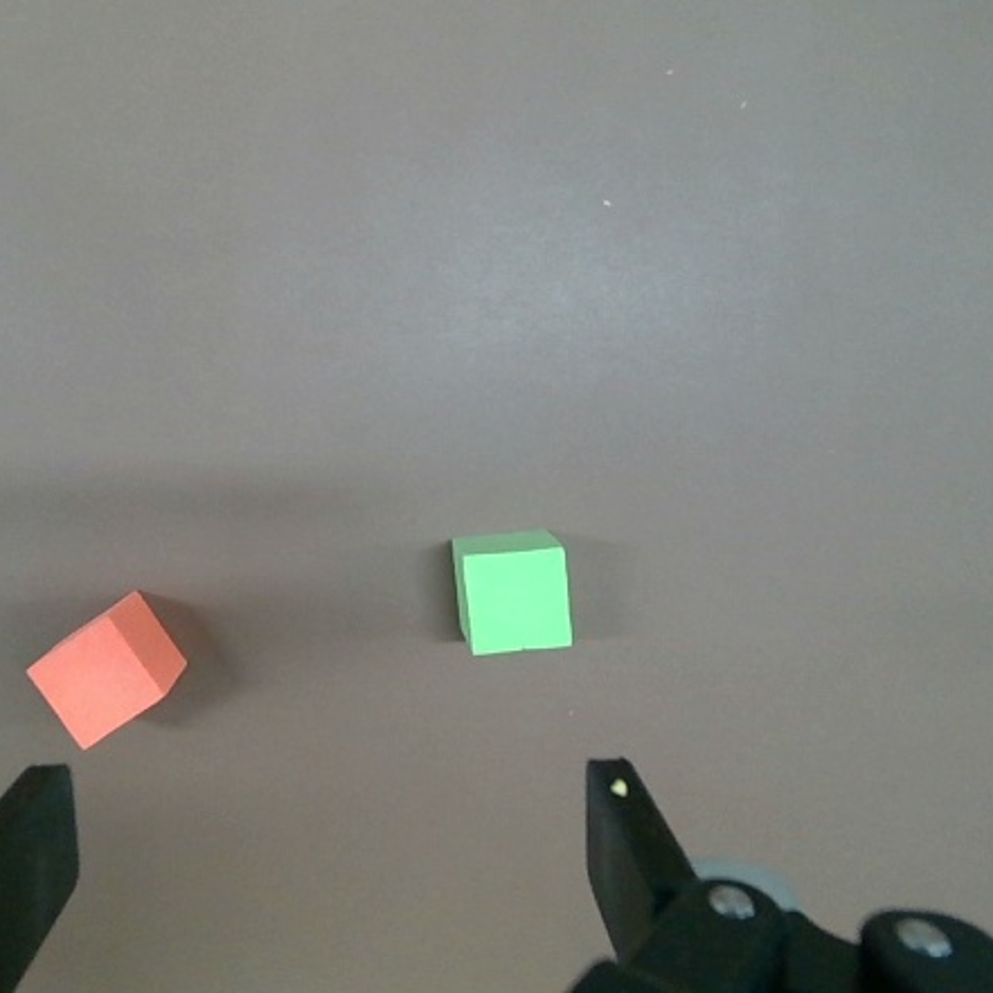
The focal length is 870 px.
Looking from the camera, where would a wedge on the green cube at (512, 588) stop it from drifting sideways into the orange block at (118, 665), left or right?
=> Left.
Which edge of the image, left or right, should be trimmed inward to remove the green cube at (512, 588) while keeping the orange block at (118, 665)?
=> Right.
